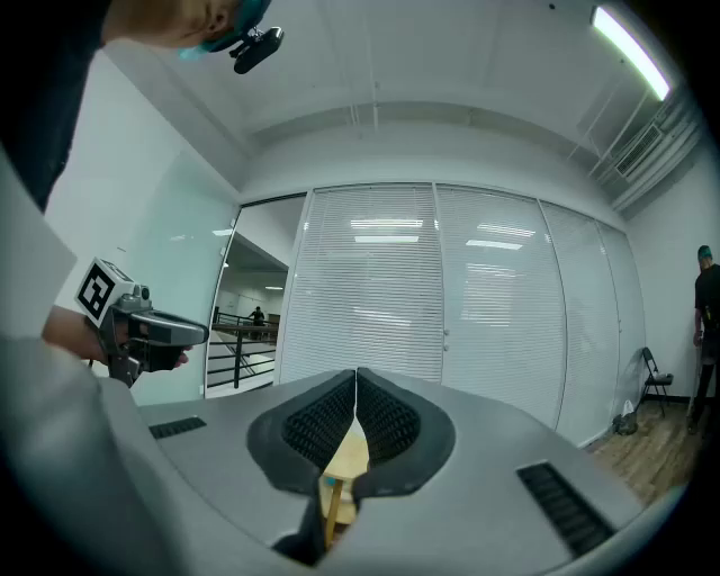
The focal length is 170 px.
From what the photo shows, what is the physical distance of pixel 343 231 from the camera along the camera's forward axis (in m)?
1.20

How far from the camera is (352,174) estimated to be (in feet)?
4.23

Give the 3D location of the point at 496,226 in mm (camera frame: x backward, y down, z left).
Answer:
(-1018, -436, -1000)

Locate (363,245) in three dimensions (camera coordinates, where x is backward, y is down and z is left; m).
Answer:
(-1.151, -0.276, -0.022)

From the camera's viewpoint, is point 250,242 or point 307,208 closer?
point 307,208

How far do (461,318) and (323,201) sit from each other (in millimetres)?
1333

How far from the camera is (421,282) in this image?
3.381 feet

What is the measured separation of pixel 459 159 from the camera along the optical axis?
3.883 feet

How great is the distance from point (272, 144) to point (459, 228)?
241.3cm

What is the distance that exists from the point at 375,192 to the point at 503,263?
3.543 ft

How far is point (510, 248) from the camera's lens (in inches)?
37.89

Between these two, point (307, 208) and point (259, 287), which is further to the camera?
point (259, 287)

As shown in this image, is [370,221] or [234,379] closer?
[370,221]

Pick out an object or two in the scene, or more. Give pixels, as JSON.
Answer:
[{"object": "table", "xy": [348, 455]}]

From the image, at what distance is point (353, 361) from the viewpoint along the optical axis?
3.196 feet

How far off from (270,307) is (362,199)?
17.013 ft

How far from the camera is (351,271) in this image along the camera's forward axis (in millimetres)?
1117

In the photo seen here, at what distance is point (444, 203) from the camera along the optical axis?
113.4 cm
